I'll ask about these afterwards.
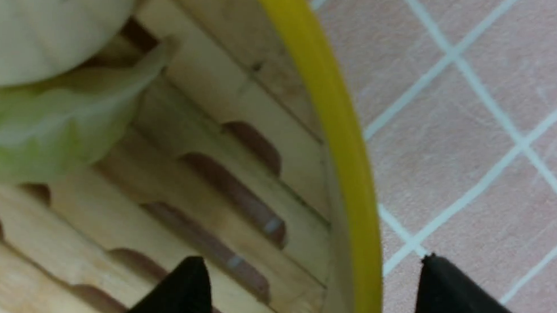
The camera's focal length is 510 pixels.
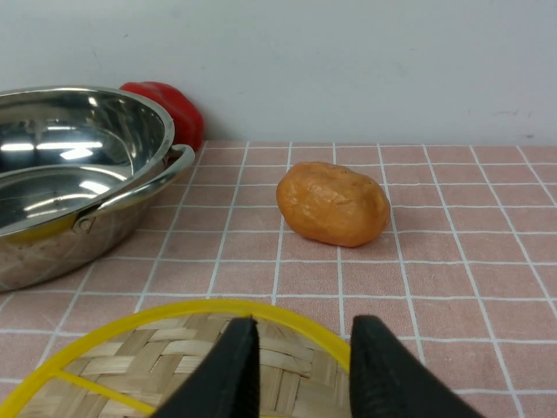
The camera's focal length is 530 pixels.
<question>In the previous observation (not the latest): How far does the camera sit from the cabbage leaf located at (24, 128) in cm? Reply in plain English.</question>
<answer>It's 9.5 cm away.</answer>
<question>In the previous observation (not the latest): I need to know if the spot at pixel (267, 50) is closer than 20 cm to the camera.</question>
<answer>yes</answer>
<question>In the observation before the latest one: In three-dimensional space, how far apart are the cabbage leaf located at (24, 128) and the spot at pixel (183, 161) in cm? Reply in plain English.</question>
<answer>Around 3.7 cm, point to point.</answer>
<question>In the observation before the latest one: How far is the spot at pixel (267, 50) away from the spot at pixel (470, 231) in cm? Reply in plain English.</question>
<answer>Close to 9.1 cm.</answer>
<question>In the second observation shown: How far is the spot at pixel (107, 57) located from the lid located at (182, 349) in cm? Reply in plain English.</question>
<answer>Best guess: 37.7 cm.</answer>
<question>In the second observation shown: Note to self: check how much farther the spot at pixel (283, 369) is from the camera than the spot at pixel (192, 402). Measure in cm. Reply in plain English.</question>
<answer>22.1 cm farther.</answer>
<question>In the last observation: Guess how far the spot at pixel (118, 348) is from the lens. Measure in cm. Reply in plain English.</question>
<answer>I'd say 32.6 cm.</answer>
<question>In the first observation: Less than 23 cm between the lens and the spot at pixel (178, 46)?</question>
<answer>yes</answer>
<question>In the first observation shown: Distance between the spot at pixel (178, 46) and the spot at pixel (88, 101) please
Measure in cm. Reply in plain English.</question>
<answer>It comes to 2.6 cm.</answer>
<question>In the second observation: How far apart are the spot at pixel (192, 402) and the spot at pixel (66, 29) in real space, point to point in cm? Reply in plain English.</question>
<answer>I'd say 56.7 cm.</answer>
